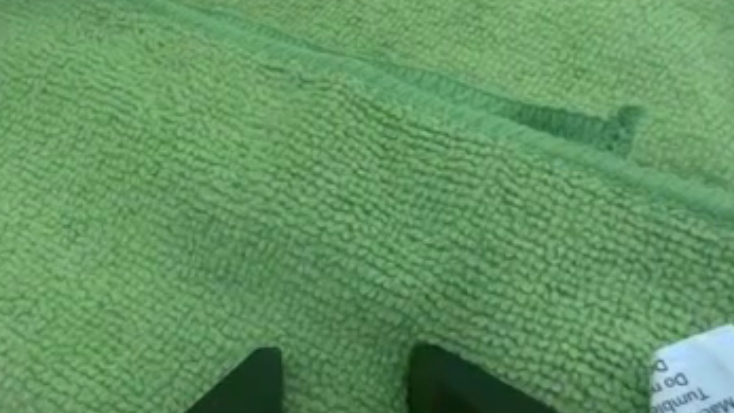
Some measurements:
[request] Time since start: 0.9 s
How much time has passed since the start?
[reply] 0.9 seconds have passed since the start.
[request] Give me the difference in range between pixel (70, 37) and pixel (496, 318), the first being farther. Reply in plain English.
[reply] Roughly 3.4 cm farther from the camera.
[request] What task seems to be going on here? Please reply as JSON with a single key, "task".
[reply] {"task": "possibly handling or folding a green cloth with a gripper"}
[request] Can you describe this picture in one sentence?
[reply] A close-up view shows textured green fabric with a stitched edge, a white printed care label at the lower right, and two dark gripper tips at the bottom.
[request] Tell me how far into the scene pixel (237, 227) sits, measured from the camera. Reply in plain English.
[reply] Approximately 12.4 cm.
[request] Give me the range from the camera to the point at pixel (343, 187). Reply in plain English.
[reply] About 12.7 cm.
